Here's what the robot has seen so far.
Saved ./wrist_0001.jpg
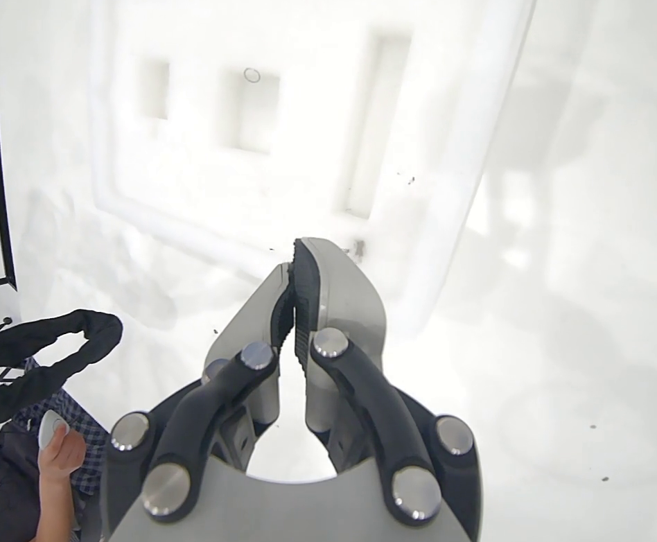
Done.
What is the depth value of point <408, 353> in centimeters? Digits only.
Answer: 23.1
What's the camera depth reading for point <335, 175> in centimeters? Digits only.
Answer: 18.7
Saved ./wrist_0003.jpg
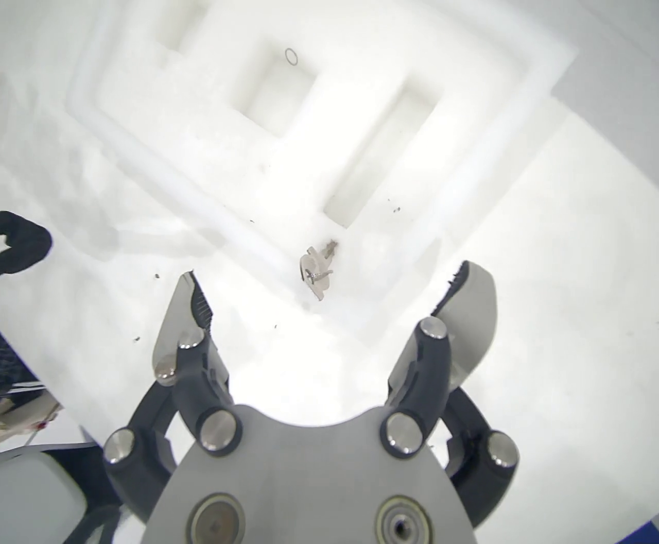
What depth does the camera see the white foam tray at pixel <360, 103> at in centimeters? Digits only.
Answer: 14.6
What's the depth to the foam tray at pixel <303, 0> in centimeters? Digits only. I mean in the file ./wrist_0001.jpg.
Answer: 16.4
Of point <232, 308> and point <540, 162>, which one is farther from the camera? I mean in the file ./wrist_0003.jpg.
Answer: point <232, 308>
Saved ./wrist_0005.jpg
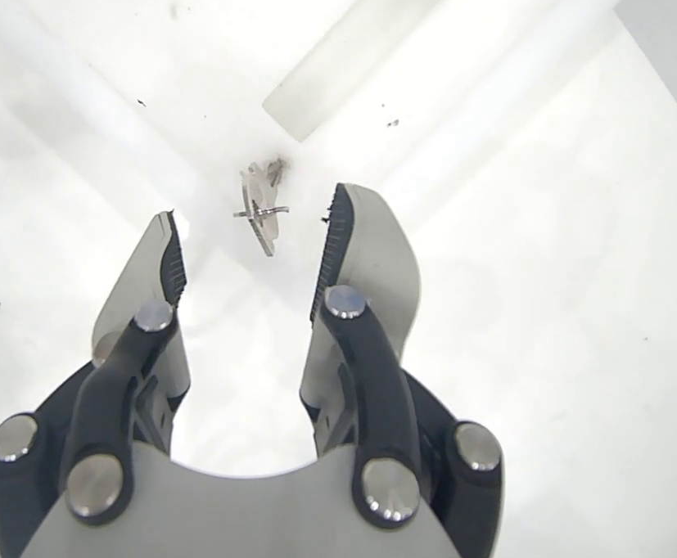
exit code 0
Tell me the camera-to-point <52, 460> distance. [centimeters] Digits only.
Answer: 6.5
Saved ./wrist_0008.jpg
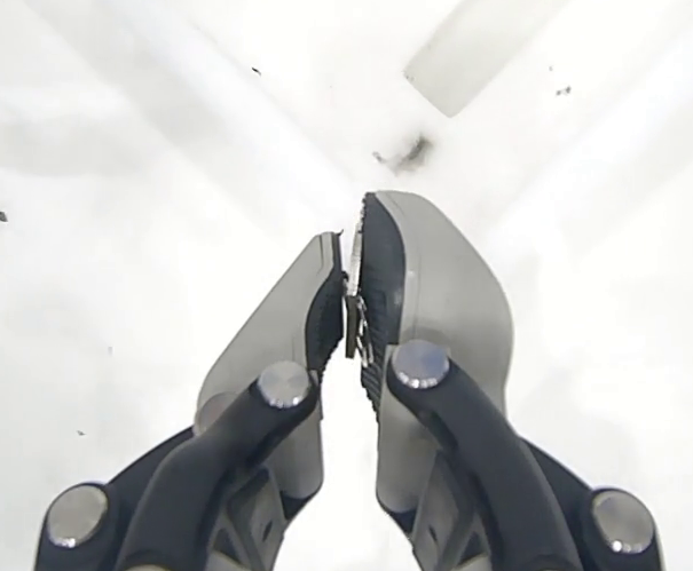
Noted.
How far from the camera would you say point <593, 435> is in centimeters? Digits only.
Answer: 22.6
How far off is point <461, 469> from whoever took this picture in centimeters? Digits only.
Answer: 7.5
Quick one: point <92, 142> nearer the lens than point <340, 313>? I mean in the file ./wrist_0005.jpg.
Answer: No.
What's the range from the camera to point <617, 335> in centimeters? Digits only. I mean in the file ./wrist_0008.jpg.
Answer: 21.3
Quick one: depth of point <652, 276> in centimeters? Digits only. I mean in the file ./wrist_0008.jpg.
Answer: 20.4
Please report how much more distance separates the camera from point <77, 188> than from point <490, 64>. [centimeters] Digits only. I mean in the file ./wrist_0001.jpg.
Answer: 22.4
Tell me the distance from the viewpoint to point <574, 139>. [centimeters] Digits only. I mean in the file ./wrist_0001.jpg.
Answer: 16.1
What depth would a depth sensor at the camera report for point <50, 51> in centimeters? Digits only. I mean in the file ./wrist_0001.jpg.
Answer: 32.3
